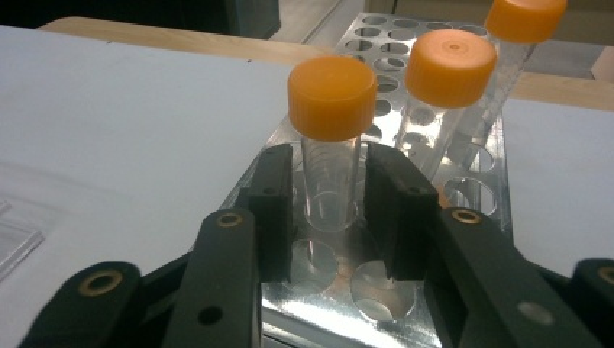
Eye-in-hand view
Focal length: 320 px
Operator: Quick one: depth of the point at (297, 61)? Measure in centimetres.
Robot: 39.6 cm
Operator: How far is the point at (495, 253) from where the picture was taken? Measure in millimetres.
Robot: 59 mm
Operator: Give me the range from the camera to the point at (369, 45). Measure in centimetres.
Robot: 21.4 cm
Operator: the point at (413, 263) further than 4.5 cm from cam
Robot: yes
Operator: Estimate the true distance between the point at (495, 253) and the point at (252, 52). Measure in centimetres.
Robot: 41.2 cm
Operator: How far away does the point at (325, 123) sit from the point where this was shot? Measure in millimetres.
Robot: 70 mm
